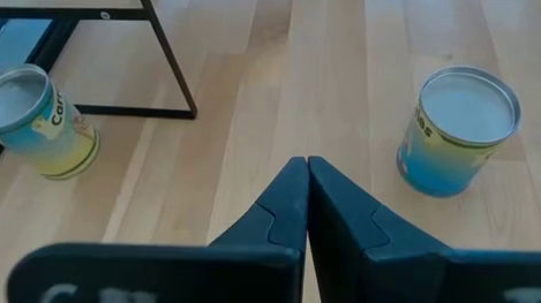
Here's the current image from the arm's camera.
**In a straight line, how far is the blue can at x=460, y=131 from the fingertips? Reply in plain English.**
Right now, the blue can at x=460, y=131 is 7.5 inches from the gripper tips.

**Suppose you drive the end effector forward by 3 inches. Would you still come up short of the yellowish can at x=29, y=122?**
yes

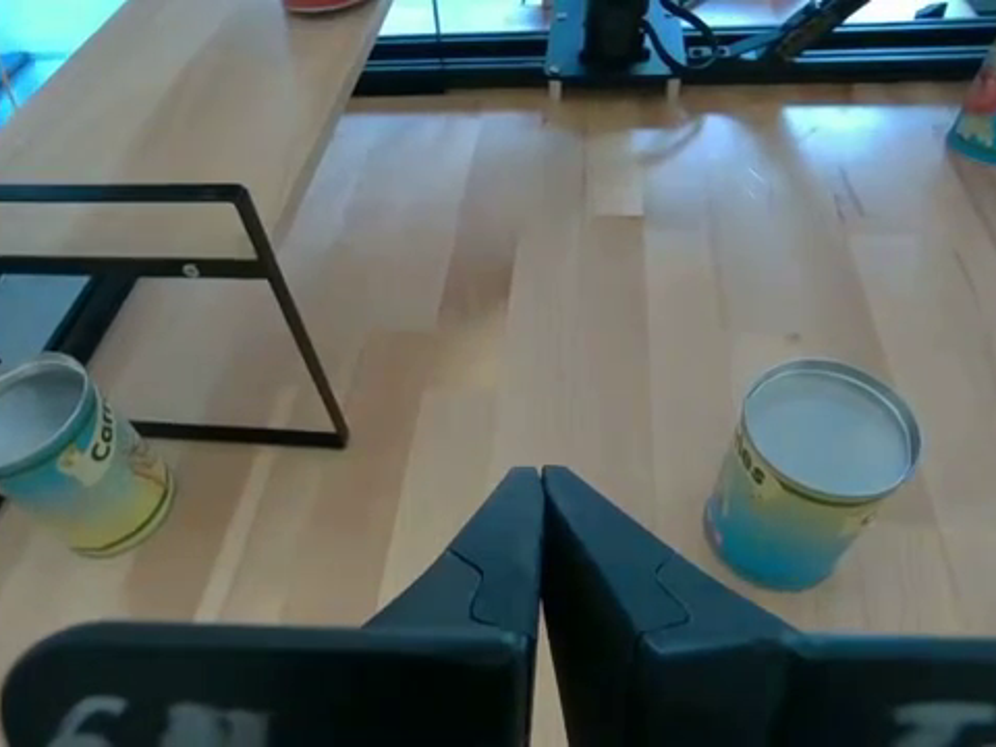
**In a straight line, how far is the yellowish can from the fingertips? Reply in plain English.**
Right now, the yellowish can is 11.2 inches from the gripper tips.

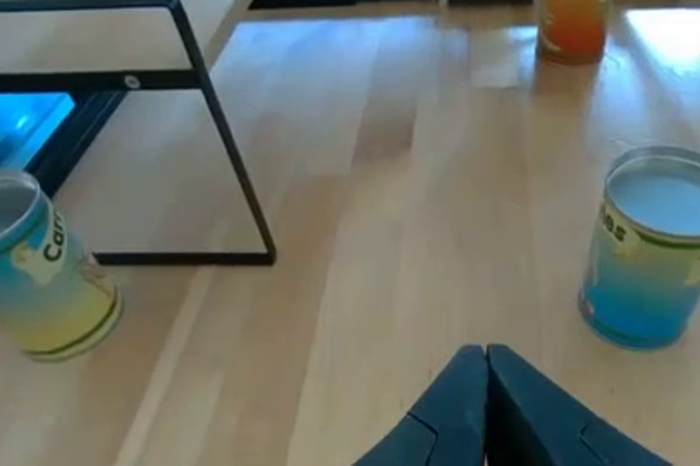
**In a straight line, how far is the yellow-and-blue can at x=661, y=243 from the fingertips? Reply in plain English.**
Right now, the yellow-and-blue can at x=661, y=243 is 7.3 inches from the gripper tips.

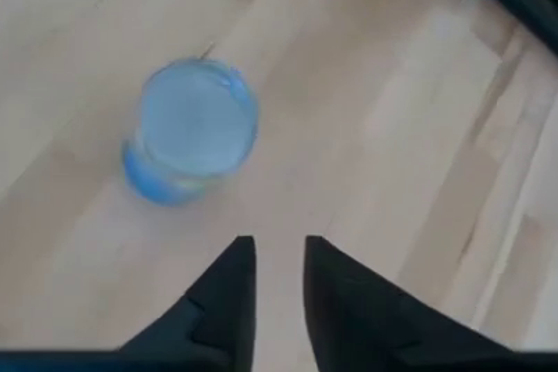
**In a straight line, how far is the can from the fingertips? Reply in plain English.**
Right now, the can is 5.8 inches from the gripper tips.

